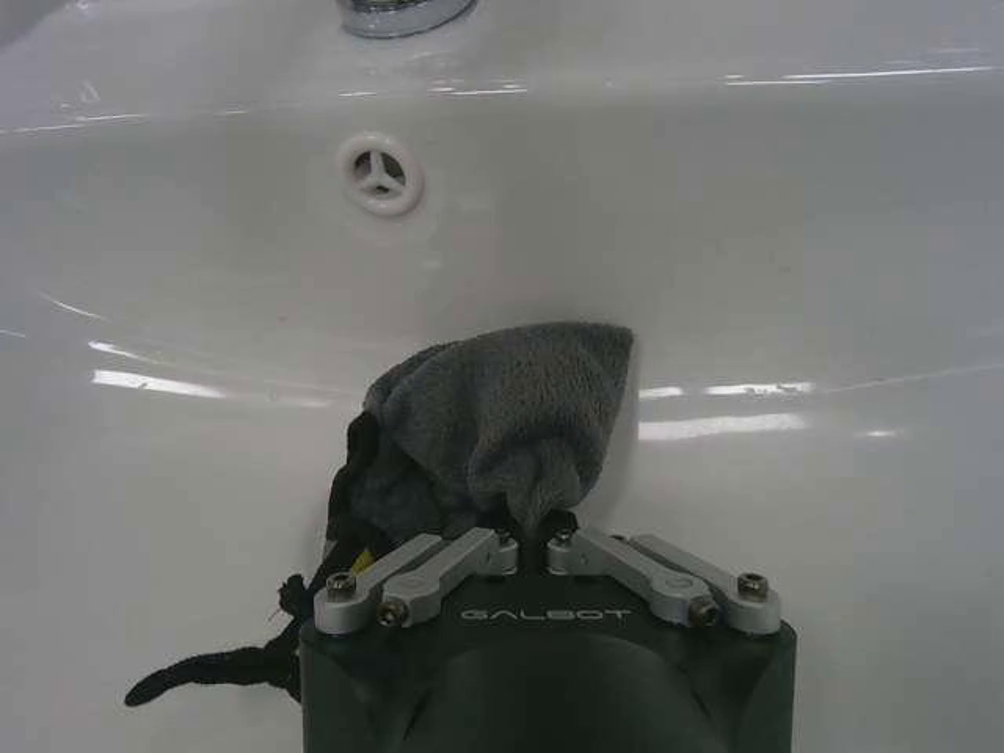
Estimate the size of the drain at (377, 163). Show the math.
True span ≈ 2.6 cm
Edge pixels: (367, 133), (396, 214)
Span in the image = √((396 - 367)² + (214 - 133)²) = 86 px
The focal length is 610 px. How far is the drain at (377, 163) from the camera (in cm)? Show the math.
Distance = focal length × true span / span in the image = 610 × 2.6 / 86 = 18.4 cm
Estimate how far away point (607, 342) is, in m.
0.207
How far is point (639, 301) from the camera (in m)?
0.207
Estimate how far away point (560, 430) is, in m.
0.179
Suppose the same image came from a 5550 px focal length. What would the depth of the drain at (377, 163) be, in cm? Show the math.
Distance = focal length × true span / span in the image = 5550 × 2.6 / 86 = 167.8 cm
